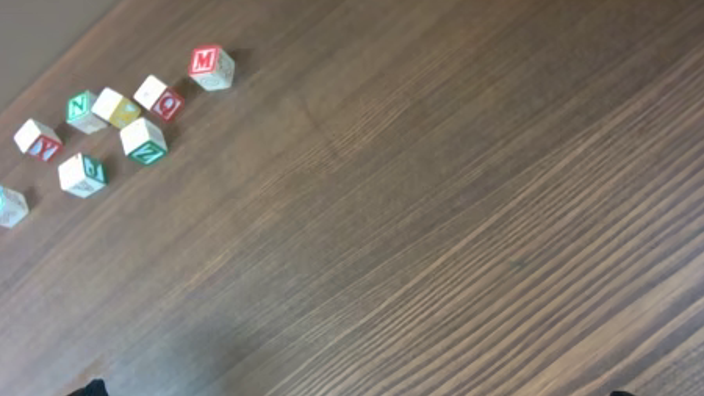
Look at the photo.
Which has the larger depth value, the spot at pixel <10, 143> or the spot at pixel <626, 365>?
The farther one is the spot at pixel <10, 143>.
How far away does the spot at pixel <21, 183> sit from the point where this was shot?
Around 22.4 inches.
Say whether the spot at pixel <96, 47> is located less than 47 inches from the camera that shot this. Return a boolean.
True
please estimate depth for the spot at pixel <24, 301>
Approximately 20.1 inches.
